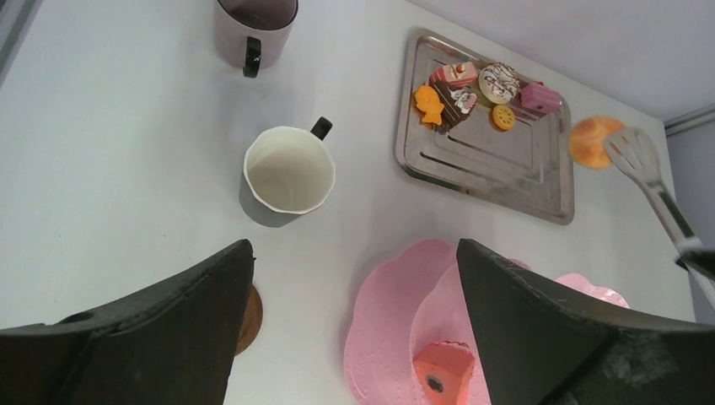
### On the horizontal interval spanning the centers of the white mug and the orange pastry, which end, right or left, is the orange pastry at?
(1) right
(2) left
(1)

### Tap the white mug on its right side, camera view. Does the white mug end up closer or farther, relative to the orange pastry?
(1) closer
(2) farther
(2)

